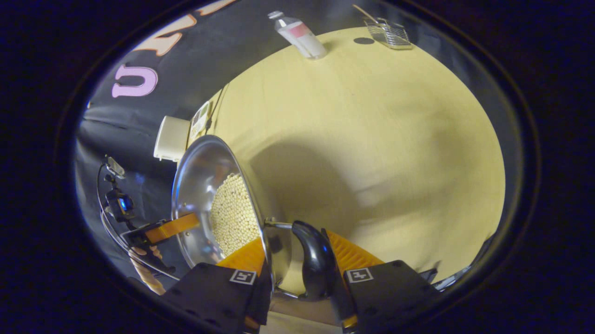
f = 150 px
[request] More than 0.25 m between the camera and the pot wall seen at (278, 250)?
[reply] No
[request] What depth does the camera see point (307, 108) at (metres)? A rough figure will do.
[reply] 0.20 m or so.
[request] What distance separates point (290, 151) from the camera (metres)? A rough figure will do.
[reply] Estimated at 0.21 m.
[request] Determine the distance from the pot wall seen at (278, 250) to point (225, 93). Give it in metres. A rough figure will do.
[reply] They're about 0.44 m apart.
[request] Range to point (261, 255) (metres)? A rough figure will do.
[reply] Maybe 0.09 m.
